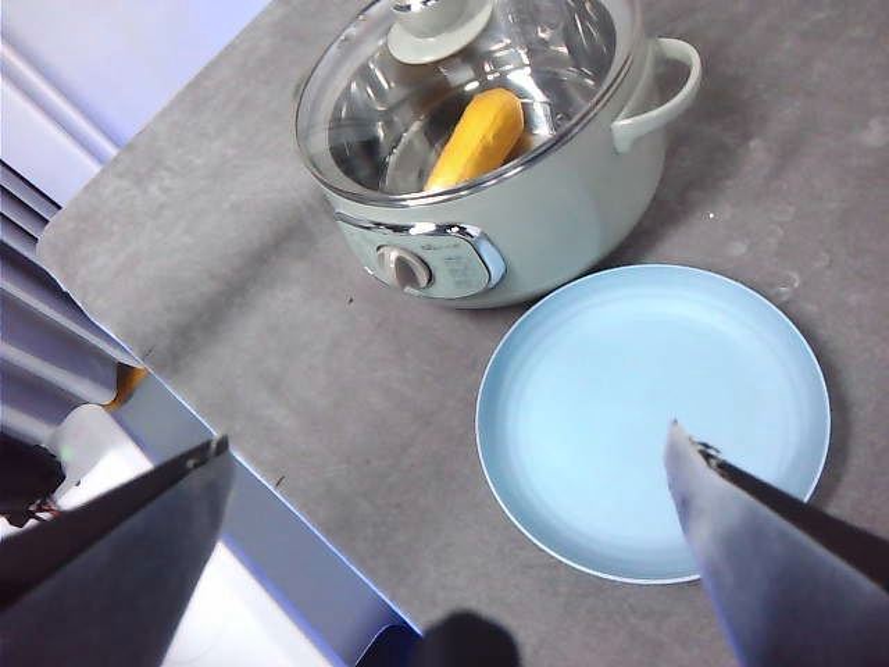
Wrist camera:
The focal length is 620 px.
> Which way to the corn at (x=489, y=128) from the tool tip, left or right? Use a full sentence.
Aligning the TCP with the corn at (x=489, y=128) requires a shift to the right.
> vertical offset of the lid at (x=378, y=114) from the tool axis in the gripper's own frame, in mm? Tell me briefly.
It's 53 mm up in the gripper's frame.
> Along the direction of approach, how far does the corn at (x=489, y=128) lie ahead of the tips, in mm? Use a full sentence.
Ignoring sideways offset, the corn at (x=489, y=128) is ahead of the fingertips along the gripper's axis by 363 mm.
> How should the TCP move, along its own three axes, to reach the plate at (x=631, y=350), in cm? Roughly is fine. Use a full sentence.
Move 12 cm to the right, 9 cm down and 26 cm forward.
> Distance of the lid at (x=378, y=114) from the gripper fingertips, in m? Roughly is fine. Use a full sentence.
The gap between the jaw tips and the lid at (x=378, y=114) is about 0.42 m.
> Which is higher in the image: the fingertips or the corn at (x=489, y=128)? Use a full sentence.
In the image, the corn at (x=489, y=128) appears higher than the fingertips.
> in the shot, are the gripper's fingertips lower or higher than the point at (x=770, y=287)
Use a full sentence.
The gripper's fingertips are lower in the shot.
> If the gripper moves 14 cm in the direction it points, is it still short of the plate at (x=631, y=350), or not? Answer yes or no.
Yes.
